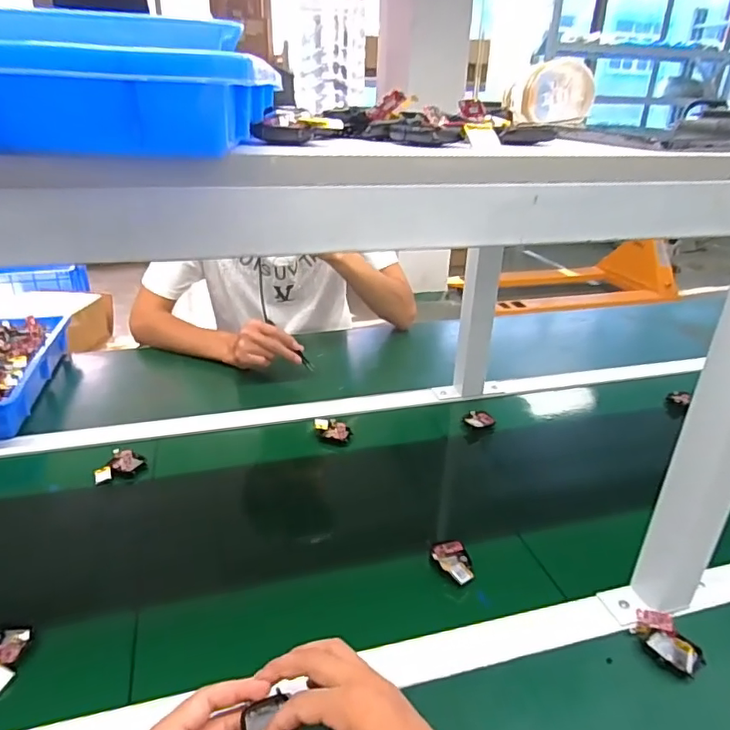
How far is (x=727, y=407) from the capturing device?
0.432m

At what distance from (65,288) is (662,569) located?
103.53 inches

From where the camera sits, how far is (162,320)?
981 mm

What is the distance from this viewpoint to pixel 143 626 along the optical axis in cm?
50.4

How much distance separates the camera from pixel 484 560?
1.919 ft

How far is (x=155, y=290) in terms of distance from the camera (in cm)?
101.5

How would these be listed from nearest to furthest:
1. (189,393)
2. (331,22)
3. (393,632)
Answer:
(331,22), (393,632), (189,393)

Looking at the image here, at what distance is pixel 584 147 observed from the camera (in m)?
0.384

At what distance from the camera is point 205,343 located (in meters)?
0.949

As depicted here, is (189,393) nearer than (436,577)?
No

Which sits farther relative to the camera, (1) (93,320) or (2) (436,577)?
(1) (93,320)

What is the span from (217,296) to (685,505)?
894 millimetres

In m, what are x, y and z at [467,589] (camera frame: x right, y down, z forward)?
(0.105, 0.230, 0.559)

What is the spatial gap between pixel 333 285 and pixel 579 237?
0.822 m

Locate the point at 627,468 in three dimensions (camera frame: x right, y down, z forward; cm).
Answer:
(49.4, 19.5, 102.3)

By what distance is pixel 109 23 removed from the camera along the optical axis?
0.244 meters

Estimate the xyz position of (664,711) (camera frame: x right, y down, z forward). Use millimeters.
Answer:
(243, 280, 441)

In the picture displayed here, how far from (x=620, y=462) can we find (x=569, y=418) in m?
0.122

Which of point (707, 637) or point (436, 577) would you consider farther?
point (436, 577)

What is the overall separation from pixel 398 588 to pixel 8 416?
0.563 m

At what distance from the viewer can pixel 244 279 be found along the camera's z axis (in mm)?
1084

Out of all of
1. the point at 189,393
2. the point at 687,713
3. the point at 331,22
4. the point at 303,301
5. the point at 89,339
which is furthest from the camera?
the point at 89,339

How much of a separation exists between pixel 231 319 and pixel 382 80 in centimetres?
197.3
